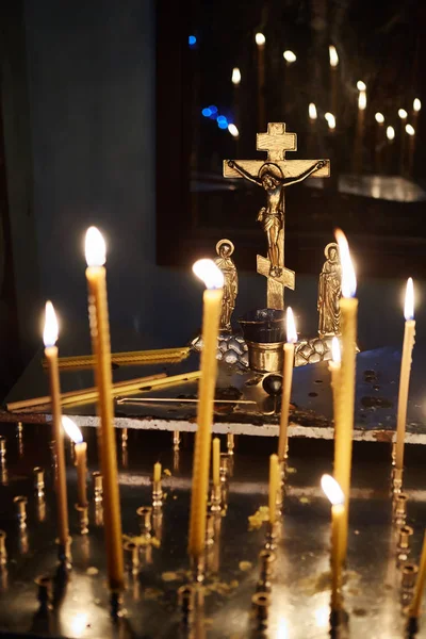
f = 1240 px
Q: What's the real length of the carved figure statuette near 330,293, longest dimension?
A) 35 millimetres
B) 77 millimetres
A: B) 77 millimetres
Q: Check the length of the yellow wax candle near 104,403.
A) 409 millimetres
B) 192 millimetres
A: B) 192 millimetres
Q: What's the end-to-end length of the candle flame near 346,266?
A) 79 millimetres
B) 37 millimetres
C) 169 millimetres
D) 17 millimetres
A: B) 37 millimetres
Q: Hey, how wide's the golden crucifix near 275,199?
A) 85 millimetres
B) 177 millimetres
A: A) 85 millimetres
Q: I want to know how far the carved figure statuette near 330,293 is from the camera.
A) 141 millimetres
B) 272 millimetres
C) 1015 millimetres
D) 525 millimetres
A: C) 1015 millimetres
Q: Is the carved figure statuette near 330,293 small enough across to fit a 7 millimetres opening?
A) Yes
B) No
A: B) No
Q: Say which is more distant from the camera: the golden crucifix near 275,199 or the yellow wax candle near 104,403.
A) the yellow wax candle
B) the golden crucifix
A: B) the golden crucifix
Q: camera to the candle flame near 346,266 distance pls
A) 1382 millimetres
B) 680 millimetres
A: B) 680 millimetres
